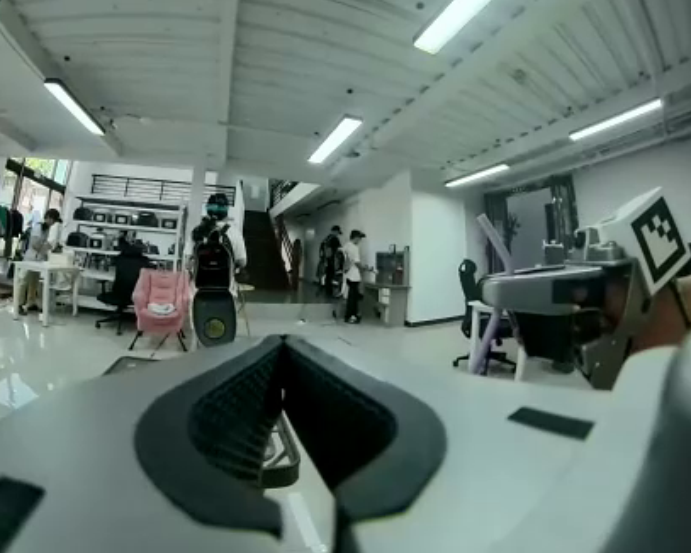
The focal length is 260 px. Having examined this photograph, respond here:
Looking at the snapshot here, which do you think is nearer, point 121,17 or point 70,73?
point 121,17

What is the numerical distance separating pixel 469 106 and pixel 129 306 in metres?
4.926

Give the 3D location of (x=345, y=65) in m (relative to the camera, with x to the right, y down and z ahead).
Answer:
(0.096, -1.907, 1.865)

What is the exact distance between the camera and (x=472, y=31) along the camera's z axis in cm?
145.9

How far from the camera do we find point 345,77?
6.691ft

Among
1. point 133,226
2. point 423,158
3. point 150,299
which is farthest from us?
point 423,158

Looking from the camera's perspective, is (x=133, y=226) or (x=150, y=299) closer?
(x=150, y=299)

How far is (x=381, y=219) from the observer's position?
5316mm

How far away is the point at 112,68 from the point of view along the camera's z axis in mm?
1269

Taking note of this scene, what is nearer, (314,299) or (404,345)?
(404,345)

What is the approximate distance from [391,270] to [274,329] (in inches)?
95.27

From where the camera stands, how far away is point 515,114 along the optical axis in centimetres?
272.9

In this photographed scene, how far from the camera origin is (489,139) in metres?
3.469

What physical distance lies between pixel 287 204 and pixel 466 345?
3.931 meters

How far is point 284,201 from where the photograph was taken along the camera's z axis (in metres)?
4.897

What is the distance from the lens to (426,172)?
473.1cm

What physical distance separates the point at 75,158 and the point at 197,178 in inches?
93.65

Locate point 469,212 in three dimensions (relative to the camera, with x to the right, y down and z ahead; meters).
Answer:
(2.682, -1.244, 5.319)

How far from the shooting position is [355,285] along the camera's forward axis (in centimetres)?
488.3

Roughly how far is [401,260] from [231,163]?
3561 mm

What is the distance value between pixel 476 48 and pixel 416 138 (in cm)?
179.5

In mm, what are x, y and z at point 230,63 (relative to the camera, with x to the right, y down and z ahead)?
(-873, -1710, 1454)

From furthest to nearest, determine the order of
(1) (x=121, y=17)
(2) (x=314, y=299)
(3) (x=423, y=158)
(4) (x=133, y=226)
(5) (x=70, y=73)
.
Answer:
(2) (x=314, y=299), (3) (x=423, y=158), (4) (x=133, y=226), (5) (x=70, y=73), (1) (x=121, y=17)
